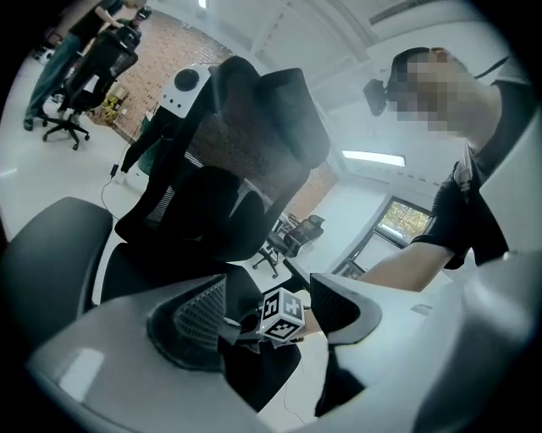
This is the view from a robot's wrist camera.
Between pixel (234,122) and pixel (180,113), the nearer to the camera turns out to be pixel (234,122).
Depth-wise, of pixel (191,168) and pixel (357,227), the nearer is pixel (191,168).
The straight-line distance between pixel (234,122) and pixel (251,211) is 27.2 centimetres.
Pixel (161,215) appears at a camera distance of 25.6 centimetres.
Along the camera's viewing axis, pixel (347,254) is 226.6 centimetres out.
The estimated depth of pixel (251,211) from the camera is 43.1 centimetres.
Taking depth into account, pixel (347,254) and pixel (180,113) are 311.9 centimetres apart.
